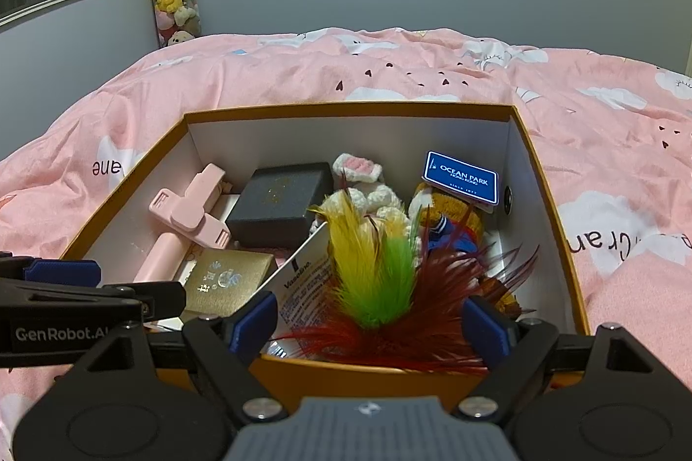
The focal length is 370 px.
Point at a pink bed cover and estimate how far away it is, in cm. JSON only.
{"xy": [647, 277], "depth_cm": 18.7}
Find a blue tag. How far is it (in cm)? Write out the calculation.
Location: (461, 179)
Endpoints: (426, 166), (498, 190)
Span in pixels = sqrt((498 - 426)^2 + (190 - 166)^2) = 76 px
Physical span ≈ 6.2 cm
Distance = focal length * physical span / span in pixels = 370 * 6.2 / 76 = 30.2 cm
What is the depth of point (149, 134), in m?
0.398
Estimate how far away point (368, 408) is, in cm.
5.6
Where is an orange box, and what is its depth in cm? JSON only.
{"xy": [549, 199], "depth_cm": 18.2}
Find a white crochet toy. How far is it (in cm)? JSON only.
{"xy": [373, 199], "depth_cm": 27.4}
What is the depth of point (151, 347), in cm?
7.5
